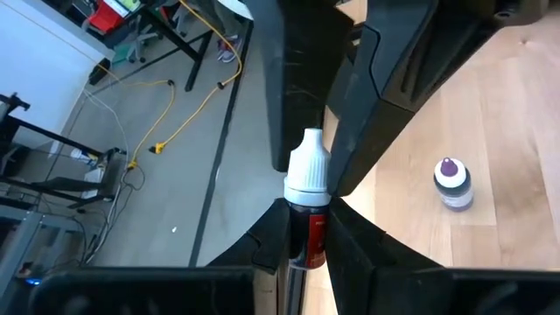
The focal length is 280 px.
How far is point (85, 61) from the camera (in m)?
4.343
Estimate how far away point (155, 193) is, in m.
2.315
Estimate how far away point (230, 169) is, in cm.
194.0
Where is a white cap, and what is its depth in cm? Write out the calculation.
Location: (306, 193)
Endpoints: (307, 129), (307, 206)
Size in pixels = 206 − 129 = 77 px
Physical size ≈ 2.9 cm
Distance = focal length × physical size / size in pixels = 280 × 2.9 / 77 = 10.5 cm
